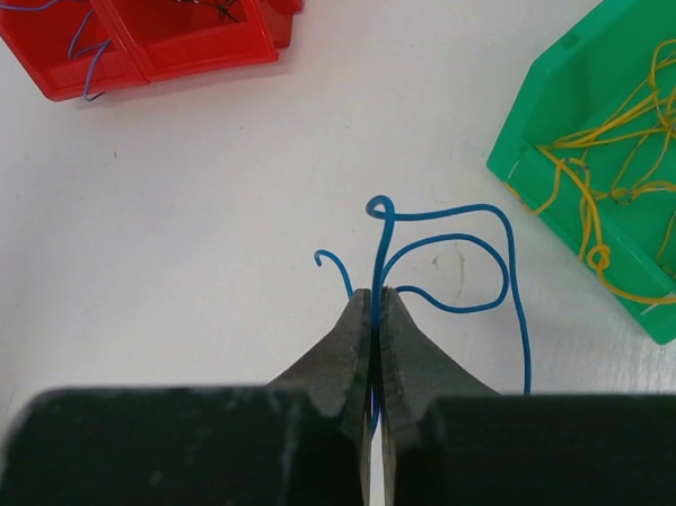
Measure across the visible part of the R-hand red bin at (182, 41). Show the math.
True size ≈ 13.6 cm
Edges: (103, 23), (291, 23)
Size in the image = 291 - 103 = 188 px
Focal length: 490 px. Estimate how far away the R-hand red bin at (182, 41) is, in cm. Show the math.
Distance = focal length × true size / size in the image = 490 × 13.6 / 188 = 35.4 cm
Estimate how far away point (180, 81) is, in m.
0.406
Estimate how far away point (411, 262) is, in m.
0.295
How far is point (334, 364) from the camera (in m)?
0.087
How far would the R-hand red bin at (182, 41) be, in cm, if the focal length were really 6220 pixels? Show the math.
Distance = focal length × true size / size in the image = 6220 × 13.6 / 188 = 450.0 cm
